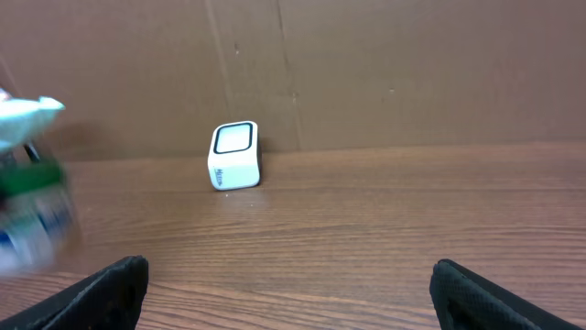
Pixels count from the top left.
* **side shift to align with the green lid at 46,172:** left: 21.5 centimetres
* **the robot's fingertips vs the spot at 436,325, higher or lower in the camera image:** higher
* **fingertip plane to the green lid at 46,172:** 15.7 centimetres
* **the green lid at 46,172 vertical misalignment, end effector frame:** down: 4.3 centimetres
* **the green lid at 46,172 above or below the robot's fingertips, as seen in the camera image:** above
